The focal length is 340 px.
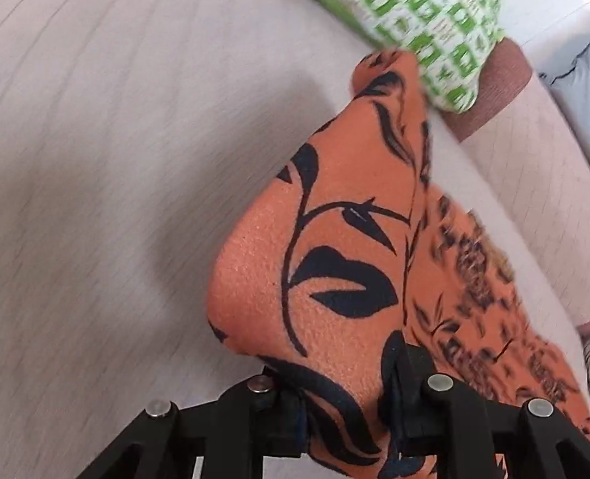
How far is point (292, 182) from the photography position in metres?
0.108

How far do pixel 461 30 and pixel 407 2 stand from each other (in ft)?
0.300

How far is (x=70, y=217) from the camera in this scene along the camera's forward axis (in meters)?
0.127

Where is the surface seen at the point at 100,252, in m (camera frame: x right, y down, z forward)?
(-0.087, 0.006, 0.131)

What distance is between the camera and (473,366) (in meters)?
0.212

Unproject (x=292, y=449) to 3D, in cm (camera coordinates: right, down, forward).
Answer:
(-0.2, 5.1, 7.1)

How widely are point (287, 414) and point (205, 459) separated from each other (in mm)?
27

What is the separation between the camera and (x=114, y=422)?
0.104 m

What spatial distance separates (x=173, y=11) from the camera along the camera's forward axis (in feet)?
0.715

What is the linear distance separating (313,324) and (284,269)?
0.017 meters

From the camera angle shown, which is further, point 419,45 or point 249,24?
point 419,45

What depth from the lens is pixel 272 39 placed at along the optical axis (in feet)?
0.930

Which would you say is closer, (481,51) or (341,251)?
(341,251)

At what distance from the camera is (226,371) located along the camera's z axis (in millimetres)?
144

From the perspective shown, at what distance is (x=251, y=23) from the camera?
0.898 ft

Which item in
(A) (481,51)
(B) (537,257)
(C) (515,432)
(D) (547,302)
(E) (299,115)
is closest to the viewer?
(C) (515,432)

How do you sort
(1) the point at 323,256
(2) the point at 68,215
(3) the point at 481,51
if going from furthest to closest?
(3) the point at 481,51 → (2) the point at 68,215 → (1) the point at 323,256

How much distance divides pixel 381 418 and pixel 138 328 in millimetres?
103

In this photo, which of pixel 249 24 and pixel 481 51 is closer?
pixel 249 24

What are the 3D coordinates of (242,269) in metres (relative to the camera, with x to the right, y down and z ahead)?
(-0.015, 0.008, 0.091)

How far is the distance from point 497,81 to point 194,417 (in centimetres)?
68.6

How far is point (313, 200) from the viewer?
105 mm

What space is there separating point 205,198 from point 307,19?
312mm
